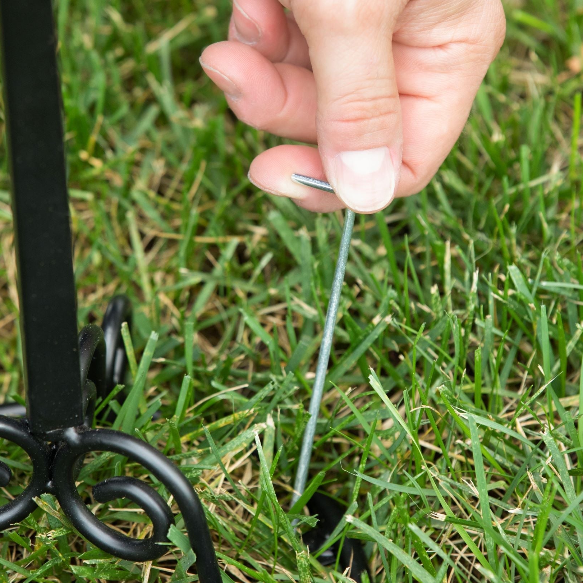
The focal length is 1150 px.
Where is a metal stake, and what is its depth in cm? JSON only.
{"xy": [326, 338], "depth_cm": 31.3}
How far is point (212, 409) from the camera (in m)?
0.36
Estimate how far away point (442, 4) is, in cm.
32.1
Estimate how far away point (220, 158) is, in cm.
43.0
